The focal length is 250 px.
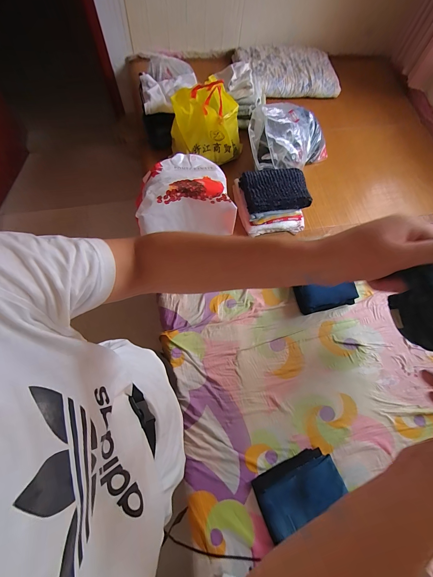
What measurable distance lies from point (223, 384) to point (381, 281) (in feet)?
2.582

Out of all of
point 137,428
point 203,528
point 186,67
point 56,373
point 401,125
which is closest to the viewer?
point 56,373

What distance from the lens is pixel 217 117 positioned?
1041 mm

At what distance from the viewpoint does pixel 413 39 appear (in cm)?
145.3

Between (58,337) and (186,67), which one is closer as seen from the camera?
(58,337)

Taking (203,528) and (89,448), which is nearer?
(89,448)

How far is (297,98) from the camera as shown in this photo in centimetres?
153.1

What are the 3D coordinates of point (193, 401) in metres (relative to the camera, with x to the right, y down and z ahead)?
(-0.081, 0.391, 0.873)

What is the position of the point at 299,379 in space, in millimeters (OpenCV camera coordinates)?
(309, 343, 948)

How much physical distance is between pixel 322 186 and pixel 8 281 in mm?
1527

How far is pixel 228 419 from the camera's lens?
0.882m

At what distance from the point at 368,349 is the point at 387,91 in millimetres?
1605

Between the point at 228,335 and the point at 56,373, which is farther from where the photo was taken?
the point at 228,335

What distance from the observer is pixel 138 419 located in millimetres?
423

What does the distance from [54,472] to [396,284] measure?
355 millimetres

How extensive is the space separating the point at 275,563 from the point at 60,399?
0.269 m

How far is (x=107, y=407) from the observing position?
35.1 centimetres

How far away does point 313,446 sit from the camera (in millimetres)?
865

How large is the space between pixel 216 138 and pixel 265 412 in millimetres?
1177

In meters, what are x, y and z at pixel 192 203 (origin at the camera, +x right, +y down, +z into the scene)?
(-0.093, -0.321, 0.958)

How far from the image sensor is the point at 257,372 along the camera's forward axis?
37.44 inches

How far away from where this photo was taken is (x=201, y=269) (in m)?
0.317

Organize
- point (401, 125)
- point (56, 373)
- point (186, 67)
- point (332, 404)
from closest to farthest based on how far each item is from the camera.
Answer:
point (56, 373) < point (332, 404) < point (186, 67) < point (401, 125)
